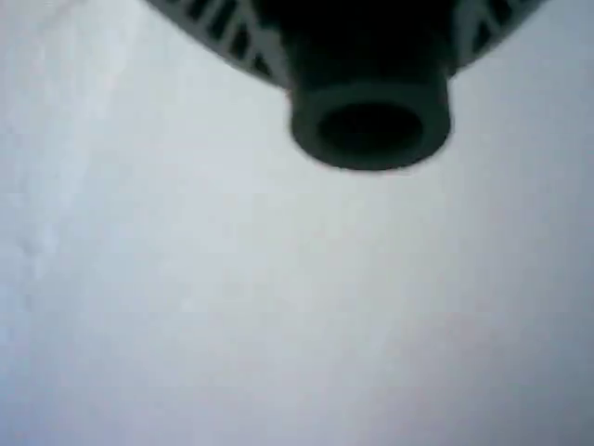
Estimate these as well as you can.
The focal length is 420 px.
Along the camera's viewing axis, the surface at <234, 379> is 269 mm out.
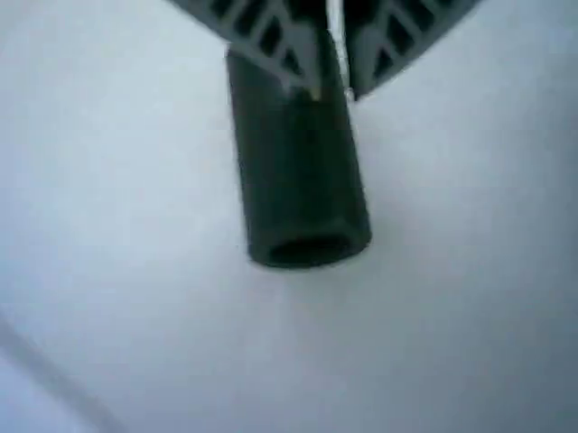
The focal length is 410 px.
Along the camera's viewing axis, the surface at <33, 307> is 177 mm out.
